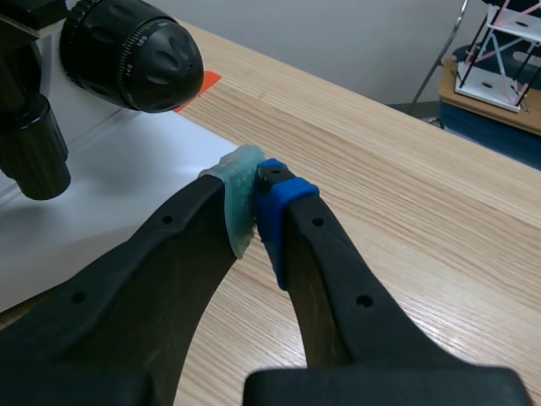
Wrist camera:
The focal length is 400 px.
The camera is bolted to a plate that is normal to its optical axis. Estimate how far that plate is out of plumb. Approximately 51°.
